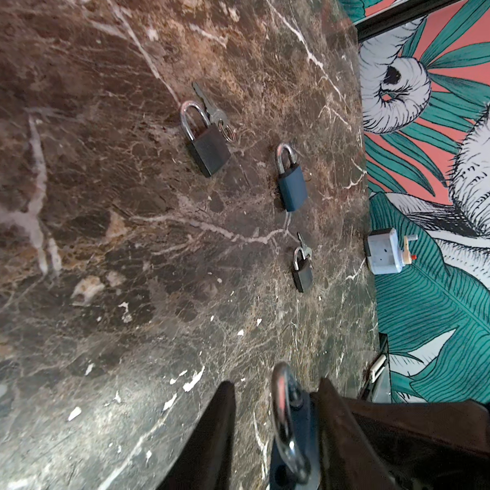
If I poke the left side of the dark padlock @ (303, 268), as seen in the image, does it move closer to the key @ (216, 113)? no
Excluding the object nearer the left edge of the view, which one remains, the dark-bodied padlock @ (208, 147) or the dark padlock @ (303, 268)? the dark padlock
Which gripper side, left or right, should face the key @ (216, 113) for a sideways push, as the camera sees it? left
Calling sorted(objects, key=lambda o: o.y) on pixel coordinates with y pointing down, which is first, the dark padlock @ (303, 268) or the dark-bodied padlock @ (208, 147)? the dark-bodied padlock
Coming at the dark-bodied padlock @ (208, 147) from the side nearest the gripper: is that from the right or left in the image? right
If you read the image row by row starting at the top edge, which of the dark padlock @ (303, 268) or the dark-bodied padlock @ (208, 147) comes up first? the dark-bodied padlock
